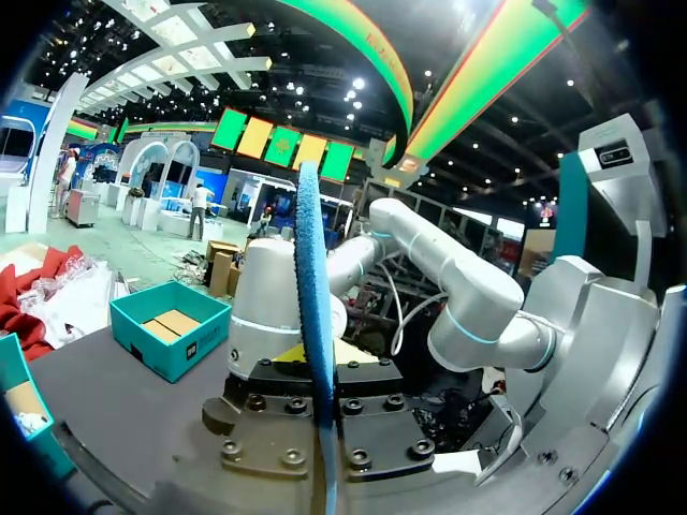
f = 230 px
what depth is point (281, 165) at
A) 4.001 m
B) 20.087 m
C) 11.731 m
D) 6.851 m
D
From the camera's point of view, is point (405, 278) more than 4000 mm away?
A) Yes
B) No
B
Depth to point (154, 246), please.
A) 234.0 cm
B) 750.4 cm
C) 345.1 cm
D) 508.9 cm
C
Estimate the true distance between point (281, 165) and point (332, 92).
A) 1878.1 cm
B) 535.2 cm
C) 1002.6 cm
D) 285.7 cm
D
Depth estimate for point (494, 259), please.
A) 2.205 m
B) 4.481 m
A
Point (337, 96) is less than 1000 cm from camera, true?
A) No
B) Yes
B
